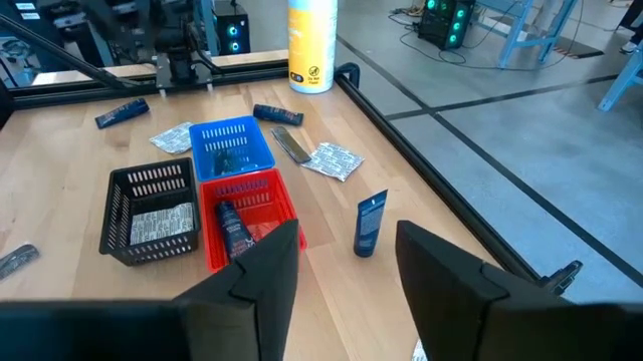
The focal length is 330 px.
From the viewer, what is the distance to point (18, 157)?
1.848ft

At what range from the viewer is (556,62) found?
10.854 feet

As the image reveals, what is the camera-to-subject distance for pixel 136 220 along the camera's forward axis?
465mm

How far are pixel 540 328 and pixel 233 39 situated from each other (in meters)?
2.749

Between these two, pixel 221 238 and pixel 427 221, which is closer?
pixel 221 238

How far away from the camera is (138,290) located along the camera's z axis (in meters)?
0.389

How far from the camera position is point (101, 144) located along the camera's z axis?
0.602 m

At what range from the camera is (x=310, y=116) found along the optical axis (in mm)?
708

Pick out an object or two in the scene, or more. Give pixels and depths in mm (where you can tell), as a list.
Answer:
- navy tube [233, 230]: 433 mm
- clear packet [172, 137]

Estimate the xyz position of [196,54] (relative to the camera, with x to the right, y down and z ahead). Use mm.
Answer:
(-285, -286, 749)

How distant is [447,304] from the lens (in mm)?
73

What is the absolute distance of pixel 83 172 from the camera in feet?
1.775

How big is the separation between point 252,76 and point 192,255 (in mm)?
527

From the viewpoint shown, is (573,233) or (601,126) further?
(601,126)

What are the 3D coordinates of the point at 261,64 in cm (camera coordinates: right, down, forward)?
(-15.4, -30.1, 85.9)

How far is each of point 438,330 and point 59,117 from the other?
828 mm

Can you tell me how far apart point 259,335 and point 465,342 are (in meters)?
0.042

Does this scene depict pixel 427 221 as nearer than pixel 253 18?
Yes
